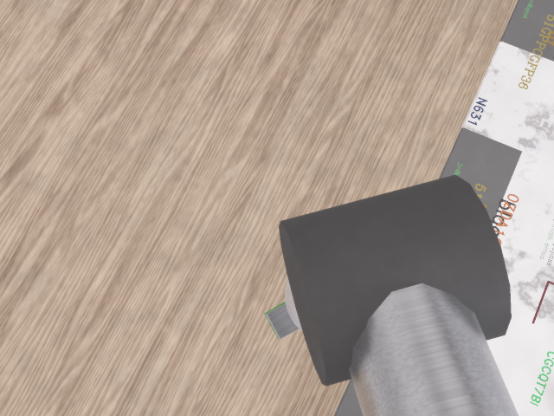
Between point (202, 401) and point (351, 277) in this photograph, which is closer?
point (351, 277)

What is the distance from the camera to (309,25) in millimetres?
2096

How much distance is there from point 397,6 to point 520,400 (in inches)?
57.15

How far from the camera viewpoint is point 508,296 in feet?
1.186

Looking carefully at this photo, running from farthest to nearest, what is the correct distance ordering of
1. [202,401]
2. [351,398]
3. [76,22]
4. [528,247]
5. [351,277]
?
[76,22] > [202,401] > [528,247] > [351,398] > [351,277]

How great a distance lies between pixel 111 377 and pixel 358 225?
1.500 meters

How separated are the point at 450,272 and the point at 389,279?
0.027 metres

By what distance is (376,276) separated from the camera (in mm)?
353

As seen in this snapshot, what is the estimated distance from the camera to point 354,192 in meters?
1.925

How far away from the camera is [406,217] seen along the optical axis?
36.6 cm

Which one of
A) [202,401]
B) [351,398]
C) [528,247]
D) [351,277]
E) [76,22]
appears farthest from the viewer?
[76,22]

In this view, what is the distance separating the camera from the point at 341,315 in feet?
1.153

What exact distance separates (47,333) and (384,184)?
0.819 metres

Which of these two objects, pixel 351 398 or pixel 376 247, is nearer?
pixel 376 247

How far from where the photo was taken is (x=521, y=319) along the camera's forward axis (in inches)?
34.47

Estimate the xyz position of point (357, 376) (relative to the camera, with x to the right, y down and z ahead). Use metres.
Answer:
(0.034, 0.071, 0.354)

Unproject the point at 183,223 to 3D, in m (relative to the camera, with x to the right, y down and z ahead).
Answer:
(-0.212, 0.034, 1.902)

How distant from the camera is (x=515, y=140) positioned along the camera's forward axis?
0.953m

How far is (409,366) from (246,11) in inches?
73.62

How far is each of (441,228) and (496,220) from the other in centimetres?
58.2

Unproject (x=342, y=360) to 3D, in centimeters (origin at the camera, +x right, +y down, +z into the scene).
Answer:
(2.8, 6.5, 35.9)

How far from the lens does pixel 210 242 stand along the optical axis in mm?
1884

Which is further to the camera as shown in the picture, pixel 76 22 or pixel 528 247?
pixel 76 22
